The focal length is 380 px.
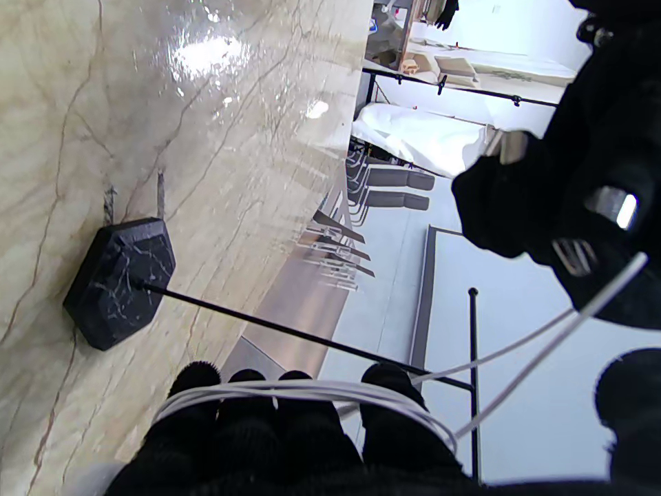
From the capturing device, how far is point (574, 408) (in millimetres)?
705

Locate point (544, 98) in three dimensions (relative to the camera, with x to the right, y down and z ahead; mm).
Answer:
(1080, -759, 1966)

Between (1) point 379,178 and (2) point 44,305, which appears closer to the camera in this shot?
(2) point 44,305

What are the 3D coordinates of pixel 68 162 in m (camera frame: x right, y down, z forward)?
(-0.143, -0.046, 0.195)

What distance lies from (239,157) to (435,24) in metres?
2.613

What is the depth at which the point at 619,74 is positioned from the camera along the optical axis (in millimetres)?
164

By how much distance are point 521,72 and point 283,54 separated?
250.2cm

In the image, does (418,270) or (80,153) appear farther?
(418,270)

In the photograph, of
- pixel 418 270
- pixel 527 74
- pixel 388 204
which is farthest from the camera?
pixel 527 74

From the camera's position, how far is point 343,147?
1023 millimetres

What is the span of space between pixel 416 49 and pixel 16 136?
2720 millimetres

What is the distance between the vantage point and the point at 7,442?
203 millimetres

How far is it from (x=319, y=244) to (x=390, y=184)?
0.436 meters

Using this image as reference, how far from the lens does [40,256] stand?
193 mm

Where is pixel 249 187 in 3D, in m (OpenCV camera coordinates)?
(-0.100, -0.075, 0.455)

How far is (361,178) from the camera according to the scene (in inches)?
50.31

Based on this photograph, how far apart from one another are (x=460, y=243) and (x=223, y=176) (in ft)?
2.839

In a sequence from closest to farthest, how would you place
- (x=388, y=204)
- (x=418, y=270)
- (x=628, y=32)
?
(x=628, y=32) → (x=418, y=270) → (x=388, y=204)

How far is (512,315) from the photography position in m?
0.871

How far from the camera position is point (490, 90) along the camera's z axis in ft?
6.467

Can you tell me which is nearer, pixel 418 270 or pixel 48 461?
pixel 48 461

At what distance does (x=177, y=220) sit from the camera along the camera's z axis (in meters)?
0.317

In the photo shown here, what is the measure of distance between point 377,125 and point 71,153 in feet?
15.909
